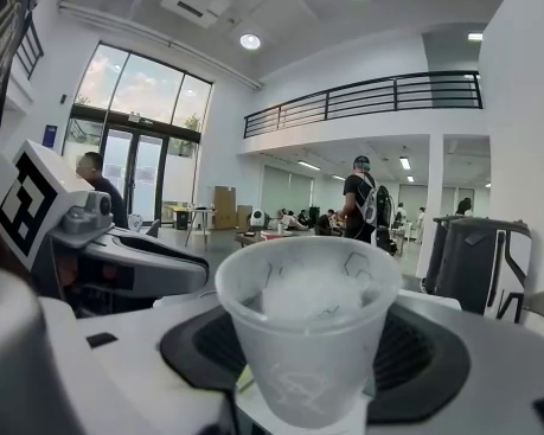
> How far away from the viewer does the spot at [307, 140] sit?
~3.75 meters
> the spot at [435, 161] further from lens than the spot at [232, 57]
no
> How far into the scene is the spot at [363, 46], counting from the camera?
~2.70 meters
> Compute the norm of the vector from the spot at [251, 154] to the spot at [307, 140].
~2.67 meters
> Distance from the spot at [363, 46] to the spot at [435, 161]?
~3.24 meters
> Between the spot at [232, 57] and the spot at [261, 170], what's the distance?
~3.93 meters
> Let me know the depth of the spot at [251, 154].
~5.94 meters
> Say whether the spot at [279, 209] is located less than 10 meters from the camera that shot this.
yes
